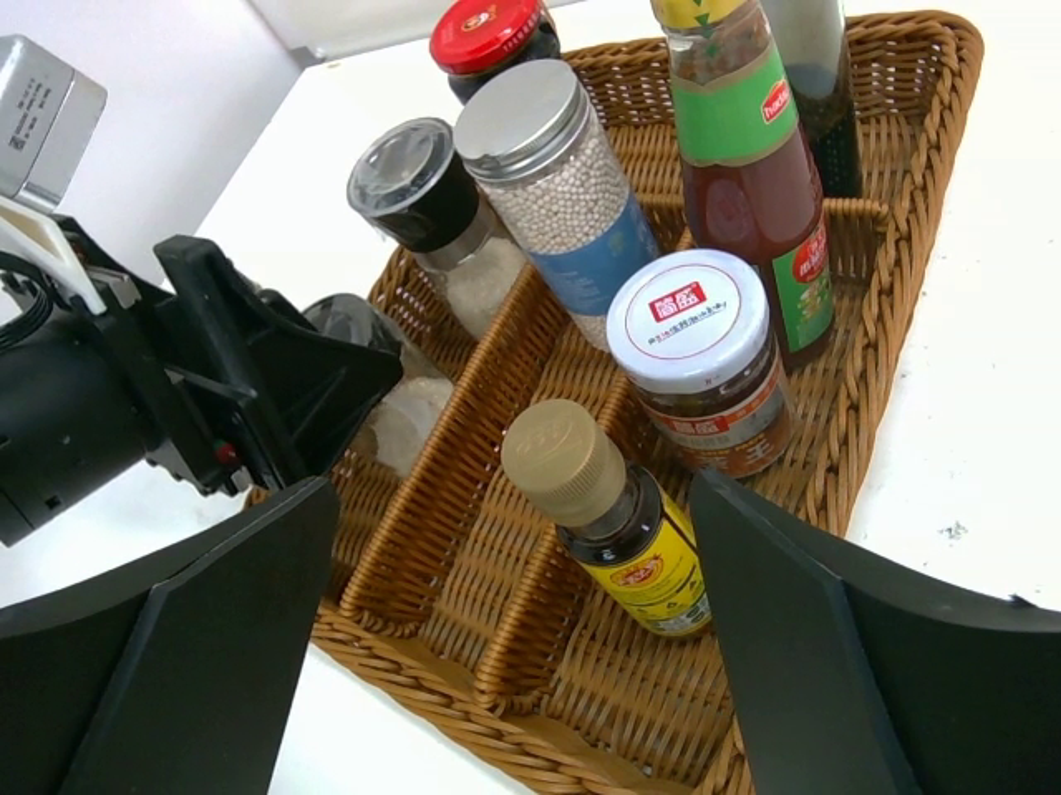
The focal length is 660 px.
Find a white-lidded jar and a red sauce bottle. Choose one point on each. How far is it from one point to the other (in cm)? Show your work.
White-lidded jar: pixel (690, 338), depth ≈ 24.0 cm
Red sauce bottle: pixel (753, 186), depth ≈ 23.3 cm
Difference in the image plane ≈ 5.8 cm
Depth difference = 24.0 - 23.3 = 0.7 cm
Distance = √(difference in the image plane² + depth difference²) = √(5.8² + 0.7²) = 5.8 cm
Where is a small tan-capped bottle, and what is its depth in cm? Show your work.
Position in the image: (624, 530)
Opposite edges: (573, 555), (656, 483)
Size in the image = √((656 - 573)² + (555 - 483)²) = 110 px
Real size ≈ 3.4 cm
Depth = focal length · real size / size in the image = 660 · 3.4 / 110 = 20.4 cm
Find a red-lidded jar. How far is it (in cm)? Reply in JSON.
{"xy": [484, 37], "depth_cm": 33.6}
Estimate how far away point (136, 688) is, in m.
0.075
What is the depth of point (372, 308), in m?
0.311
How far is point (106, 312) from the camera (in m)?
0.204
